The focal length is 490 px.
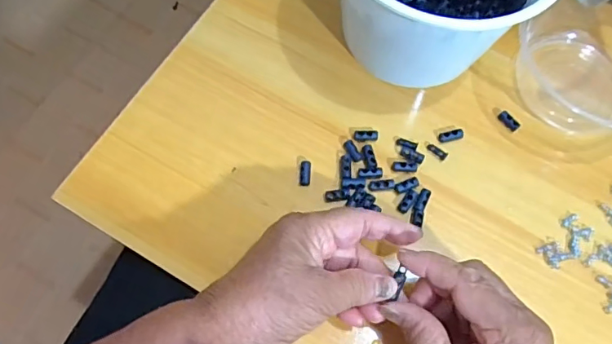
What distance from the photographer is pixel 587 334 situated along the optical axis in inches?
13.74

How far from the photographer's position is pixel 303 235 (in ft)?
0.99

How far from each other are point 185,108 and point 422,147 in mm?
193

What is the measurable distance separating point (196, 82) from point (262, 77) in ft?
0.18

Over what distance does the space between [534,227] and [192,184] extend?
0.867ft

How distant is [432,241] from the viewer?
0.36 m

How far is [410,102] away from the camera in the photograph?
16.17 inches

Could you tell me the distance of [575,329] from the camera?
0.35 meters

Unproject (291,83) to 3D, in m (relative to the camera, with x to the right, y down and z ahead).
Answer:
(-0.012, -0.074, 0.415)

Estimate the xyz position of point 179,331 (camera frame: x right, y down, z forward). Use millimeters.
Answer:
(-67, 84, 260)

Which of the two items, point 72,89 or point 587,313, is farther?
point 72,89

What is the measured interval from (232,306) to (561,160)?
0.29 meters

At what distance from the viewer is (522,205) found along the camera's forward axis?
38.4 cm

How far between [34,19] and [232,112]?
0.87 metres

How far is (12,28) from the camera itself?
1.04 m

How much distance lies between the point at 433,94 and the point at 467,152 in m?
0.06

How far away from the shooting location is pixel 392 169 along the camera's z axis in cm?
38.8

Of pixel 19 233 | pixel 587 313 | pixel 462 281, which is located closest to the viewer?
pixel 462 281

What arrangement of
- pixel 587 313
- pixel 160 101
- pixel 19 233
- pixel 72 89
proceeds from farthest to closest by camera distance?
1. pixel 72 89
2. pixel 19 233
3. pixel 160 101
4. pixel 587 313

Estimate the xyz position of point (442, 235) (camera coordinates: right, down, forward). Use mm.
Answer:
(101, 47, 366)

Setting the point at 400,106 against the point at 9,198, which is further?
the point at 9,198

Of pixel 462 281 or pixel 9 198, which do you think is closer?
pixel 462 281

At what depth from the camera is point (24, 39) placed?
3.369 ft
